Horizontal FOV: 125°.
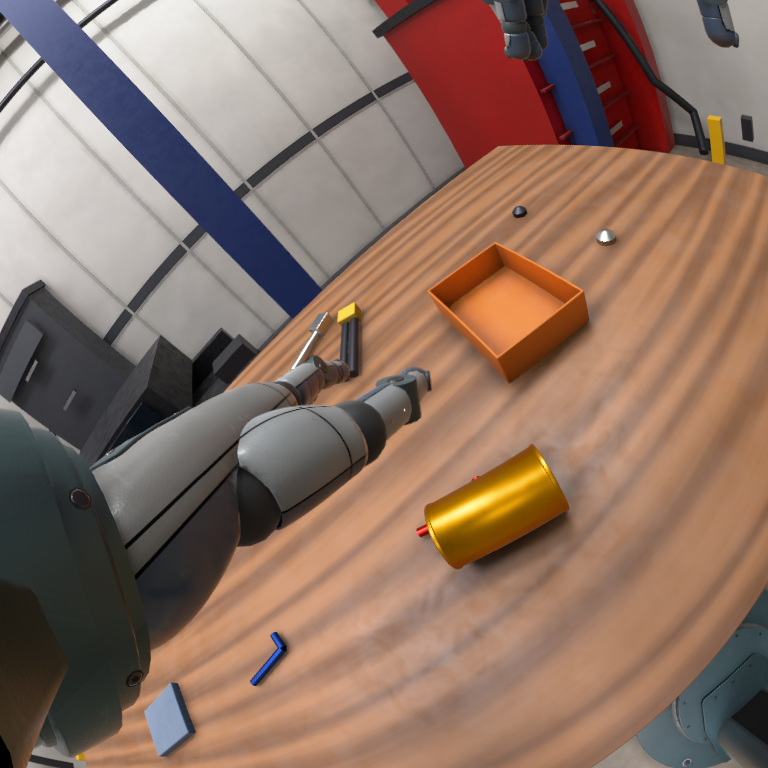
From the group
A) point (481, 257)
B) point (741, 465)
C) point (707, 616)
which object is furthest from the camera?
point (481, 257)

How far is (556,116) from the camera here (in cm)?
131.8

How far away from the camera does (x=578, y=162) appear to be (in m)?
0.53

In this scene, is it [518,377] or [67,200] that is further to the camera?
[67,200]

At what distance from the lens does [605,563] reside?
0.679ft

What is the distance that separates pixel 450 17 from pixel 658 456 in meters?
2.13

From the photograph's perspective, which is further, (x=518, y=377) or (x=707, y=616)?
(x=518, y=377)

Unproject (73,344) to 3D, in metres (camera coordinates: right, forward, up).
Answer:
(-1.987, 1.623, 0.253)

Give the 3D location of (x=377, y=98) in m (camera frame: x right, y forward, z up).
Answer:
(-0.050, 2.065, 2.177)

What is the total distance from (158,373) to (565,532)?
5.752 ft

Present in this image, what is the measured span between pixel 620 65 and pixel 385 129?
1.86 m

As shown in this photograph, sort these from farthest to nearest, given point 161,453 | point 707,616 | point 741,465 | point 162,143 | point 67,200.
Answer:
point 67,200, point 162,143, point 741,465, point 707,616, point 161,453

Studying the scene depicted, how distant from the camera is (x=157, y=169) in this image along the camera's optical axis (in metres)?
0.91

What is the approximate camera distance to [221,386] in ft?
4.81

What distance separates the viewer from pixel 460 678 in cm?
20.8

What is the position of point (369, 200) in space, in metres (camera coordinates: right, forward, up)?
(-0.113, 2.478, 1.425)

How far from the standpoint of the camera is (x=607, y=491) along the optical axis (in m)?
0.24

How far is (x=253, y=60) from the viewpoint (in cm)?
154.6

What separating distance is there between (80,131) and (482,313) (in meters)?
2.71

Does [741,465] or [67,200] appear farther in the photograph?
[67,200]

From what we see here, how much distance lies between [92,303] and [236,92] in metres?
1.75

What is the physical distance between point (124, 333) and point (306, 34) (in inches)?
100.22

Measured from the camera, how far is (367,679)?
242 millimetres
